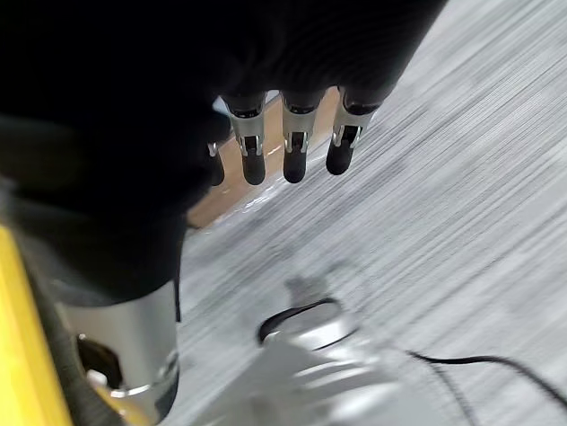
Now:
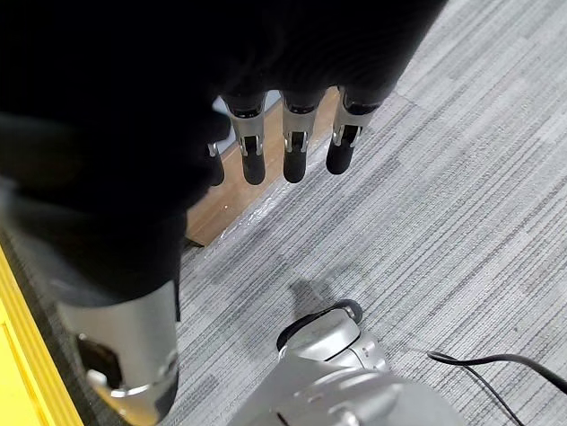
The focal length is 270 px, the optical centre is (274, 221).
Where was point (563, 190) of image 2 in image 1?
[565, 215]
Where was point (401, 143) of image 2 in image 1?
[409, 146]
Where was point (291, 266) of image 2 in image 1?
[281, 258]
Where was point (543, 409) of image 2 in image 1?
out of view
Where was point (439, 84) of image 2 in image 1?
[457, 89]
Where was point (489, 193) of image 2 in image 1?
[490, 209]
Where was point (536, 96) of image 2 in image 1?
[555, 113]
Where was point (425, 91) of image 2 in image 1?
[442, 94]
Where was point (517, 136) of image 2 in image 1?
[529, 153]
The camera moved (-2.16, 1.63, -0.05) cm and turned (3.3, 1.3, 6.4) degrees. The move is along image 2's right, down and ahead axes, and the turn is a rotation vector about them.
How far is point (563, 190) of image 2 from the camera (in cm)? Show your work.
Match in image 1: (565, 215)
Lens distortion: too large to triangulate
Depth: about 50.8 cm
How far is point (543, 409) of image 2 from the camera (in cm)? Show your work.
Match in image 1: out of view, so can't triangulate
Depth: about 43.2 cm
